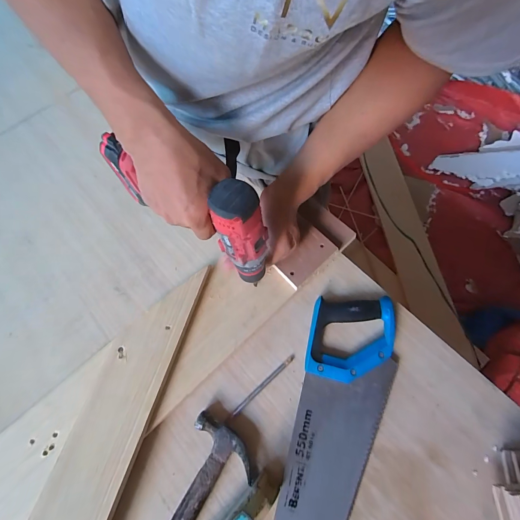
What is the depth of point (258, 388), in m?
0.453
